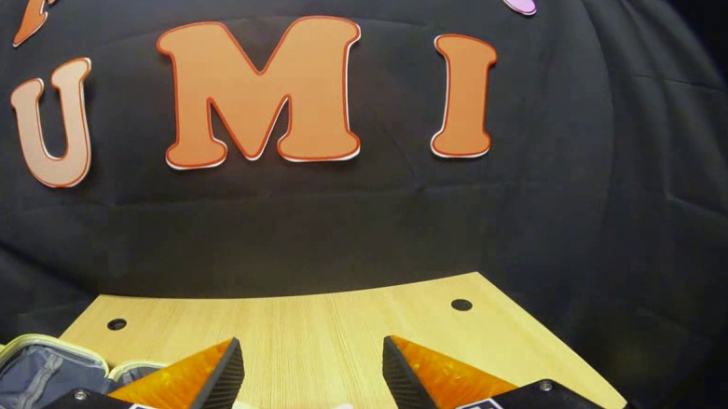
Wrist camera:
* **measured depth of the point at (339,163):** 54.8 centimeters
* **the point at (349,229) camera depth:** 61.9 centimeters
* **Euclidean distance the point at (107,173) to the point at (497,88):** 83.9 centimeters
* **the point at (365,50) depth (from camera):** 47.1 centimeters
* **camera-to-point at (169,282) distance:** 57.1 centimeters
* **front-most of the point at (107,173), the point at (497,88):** the point at (107,173)
